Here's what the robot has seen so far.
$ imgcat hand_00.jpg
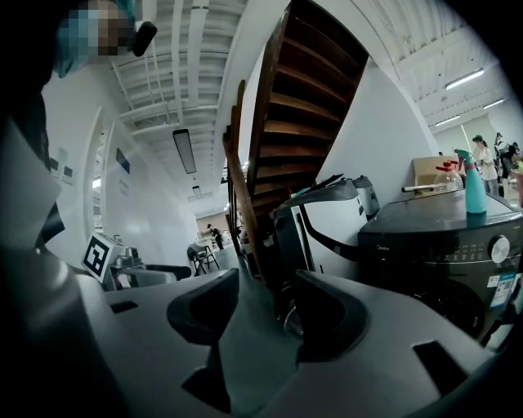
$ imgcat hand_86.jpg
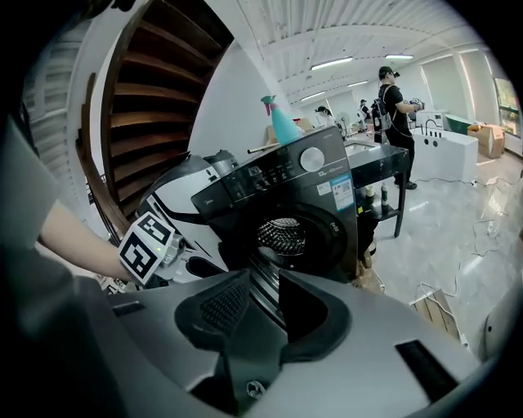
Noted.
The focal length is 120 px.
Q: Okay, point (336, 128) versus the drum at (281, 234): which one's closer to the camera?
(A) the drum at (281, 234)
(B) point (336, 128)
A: B
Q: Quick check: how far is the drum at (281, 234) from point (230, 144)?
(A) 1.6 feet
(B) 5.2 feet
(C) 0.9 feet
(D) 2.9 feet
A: B
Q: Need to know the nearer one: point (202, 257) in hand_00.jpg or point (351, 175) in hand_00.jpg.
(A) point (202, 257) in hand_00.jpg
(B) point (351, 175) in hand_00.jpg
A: B
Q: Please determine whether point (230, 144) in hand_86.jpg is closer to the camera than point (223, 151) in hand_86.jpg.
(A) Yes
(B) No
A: B
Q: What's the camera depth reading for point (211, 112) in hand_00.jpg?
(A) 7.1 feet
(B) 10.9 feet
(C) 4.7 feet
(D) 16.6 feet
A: C
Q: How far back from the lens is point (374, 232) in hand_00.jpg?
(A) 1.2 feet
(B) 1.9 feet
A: A
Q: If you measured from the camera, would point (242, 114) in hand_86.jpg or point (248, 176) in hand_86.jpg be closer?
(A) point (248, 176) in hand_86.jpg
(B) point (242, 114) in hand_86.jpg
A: A
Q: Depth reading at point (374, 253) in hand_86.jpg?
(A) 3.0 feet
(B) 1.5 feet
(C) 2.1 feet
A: C
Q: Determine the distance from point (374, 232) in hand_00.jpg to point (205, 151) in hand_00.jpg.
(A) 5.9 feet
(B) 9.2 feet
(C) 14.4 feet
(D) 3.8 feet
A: B
